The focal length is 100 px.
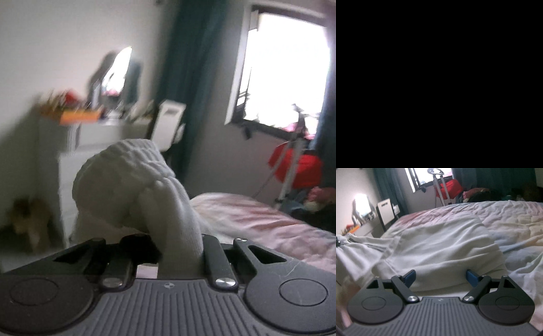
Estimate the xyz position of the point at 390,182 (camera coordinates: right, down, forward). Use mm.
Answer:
(-1059, -1370, 1406)

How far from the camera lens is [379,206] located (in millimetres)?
1087

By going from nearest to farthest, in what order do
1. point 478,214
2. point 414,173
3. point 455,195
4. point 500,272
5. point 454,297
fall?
point 454,297 < point 500,272 < point 478,214 < point 455,195 < point 414,173

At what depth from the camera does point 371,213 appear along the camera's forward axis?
56.16 inches

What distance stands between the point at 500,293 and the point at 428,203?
181.1 centimetres

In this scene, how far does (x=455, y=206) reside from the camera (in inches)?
20.63

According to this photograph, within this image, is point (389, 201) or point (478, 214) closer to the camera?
point (478, 214)

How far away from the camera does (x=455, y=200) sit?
1.241 meters

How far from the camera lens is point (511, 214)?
0.314 meters

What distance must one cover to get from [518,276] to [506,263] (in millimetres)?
41

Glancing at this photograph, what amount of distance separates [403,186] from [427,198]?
0.616m

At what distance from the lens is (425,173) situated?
134.4cm

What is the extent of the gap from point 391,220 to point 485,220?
154.0cm

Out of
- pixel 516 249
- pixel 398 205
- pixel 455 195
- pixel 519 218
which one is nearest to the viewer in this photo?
pixel 516 249

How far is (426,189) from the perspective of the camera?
146.1 centimetres

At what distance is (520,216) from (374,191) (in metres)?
2.433

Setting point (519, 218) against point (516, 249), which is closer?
point (516, 249)

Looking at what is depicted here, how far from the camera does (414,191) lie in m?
1.561

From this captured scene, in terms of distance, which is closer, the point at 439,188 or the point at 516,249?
the point at 516,249

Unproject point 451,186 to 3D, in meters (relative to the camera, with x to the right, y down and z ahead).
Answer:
(0.126, -0.828, 1.057)

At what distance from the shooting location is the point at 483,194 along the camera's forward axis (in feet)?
2.790

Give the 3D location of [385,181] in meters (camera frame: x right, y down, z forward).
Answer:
(-1.165, -1.404, 1.360)

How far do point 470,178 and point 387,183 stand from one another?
1.588 metres
